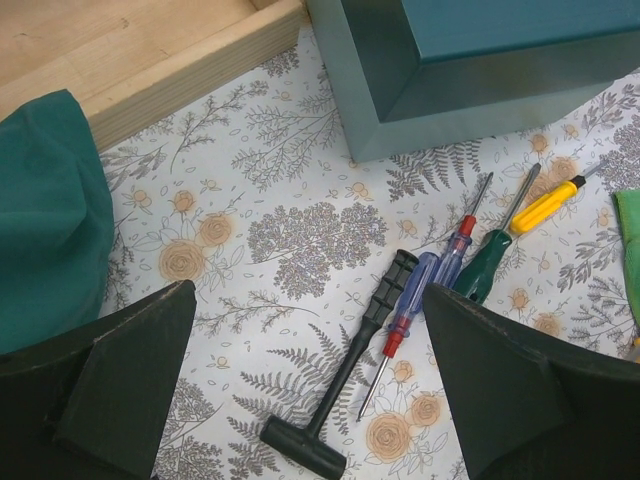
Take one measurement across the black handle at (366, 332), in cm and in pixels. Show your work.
True size ≈ 17.8 cm
Edge pixels: (311, 434), (409, 253)
Size in pixels = sqrt((409 - 311)^2 + (434 - 253)^2) = 206 px
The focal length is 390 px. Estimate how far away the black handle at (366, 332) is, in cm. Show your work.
Depth = focal length * true size / size in pixels = 390 * 17.8 / 206 = 33.7 cm
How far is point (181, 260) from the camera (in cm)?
34.5
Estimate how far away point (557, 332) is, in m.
0.38
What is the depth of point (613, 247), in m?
0.41
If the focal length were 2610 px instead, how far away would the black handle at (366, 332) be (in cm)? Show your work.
Depth = focal length * true size / size in pixels = 2610 * 17.8 / 206 = 225.5 cm
